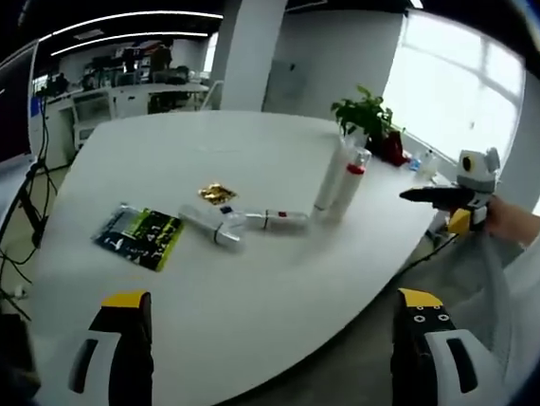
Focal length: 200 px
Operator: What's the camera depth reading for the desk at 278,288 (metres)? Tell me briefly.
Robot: Approximately 0.28 m.
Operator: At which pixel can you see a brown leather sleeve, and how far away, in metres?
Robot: I can't answer that: there isn't a brown leather sleeve in the photo.
